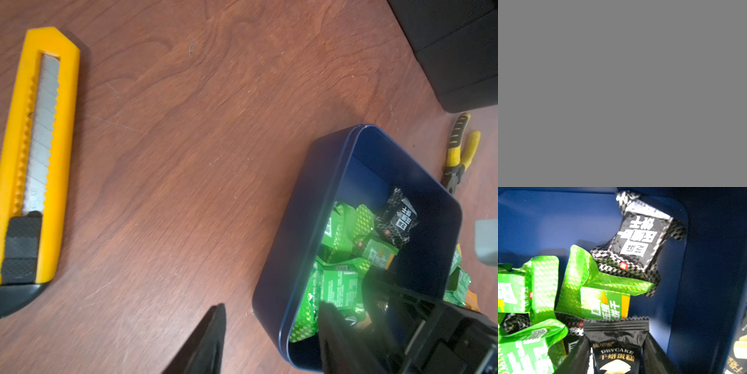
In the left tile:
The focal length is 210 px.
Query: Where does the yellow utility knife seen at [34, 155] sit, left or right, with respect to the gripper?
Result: Left.
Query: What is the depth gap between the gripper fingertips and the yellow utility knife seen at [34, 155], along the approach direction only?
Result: 5.3 centimetres.
